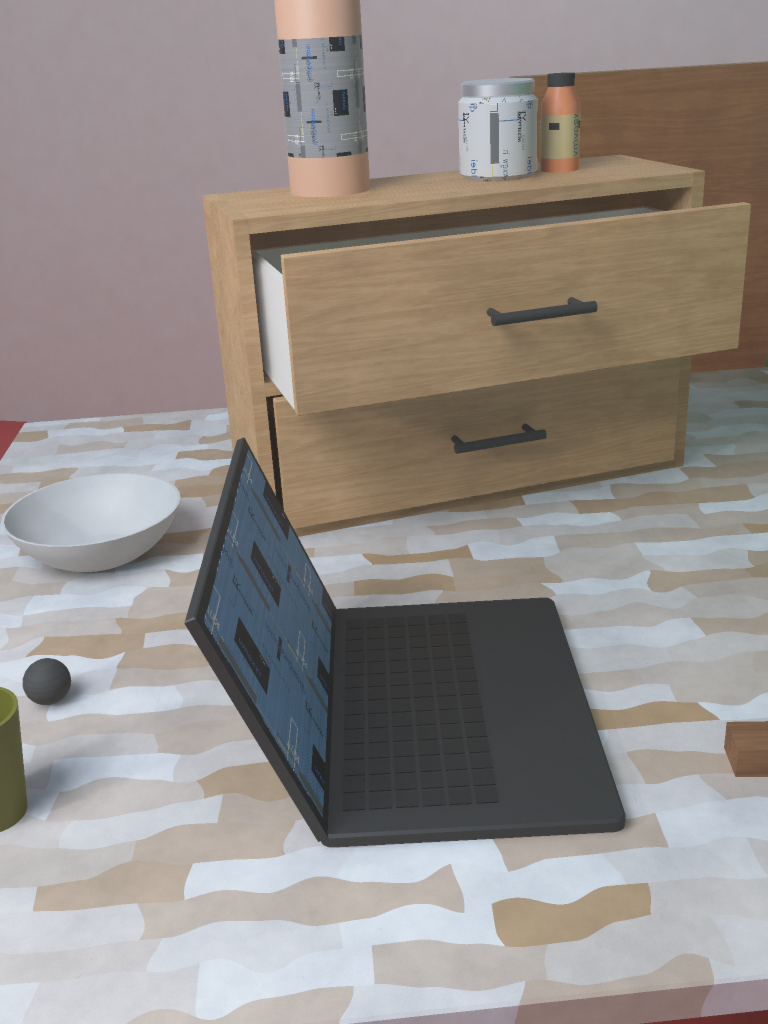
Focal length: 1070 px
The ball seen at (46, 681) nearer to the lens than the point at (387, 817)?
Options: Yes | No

No

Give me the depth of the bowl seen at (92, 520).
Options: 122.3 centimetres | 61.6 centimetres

122.3 centimetres

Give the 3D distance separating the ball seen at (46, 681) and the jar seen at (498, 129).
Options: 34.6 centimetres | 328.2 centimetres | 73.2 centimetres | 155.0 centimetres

73.2 centimetres

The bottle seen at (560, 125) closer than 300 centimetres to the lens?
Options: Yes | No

Yes

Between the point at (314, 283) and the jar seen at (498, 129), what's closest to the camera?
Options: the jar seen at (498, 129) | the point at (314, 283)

the point at (314, 283)

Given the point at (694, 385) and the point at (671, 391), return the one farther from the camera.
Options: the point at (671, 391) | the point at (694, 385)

the point at (694, 385)

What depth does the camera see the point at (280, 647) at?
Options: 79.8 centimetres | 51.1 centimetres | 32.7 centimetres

79.8 centimetres

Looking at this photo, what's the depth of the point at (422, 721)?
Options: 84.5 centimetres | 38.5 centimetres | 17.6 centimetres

84.5 centimetres

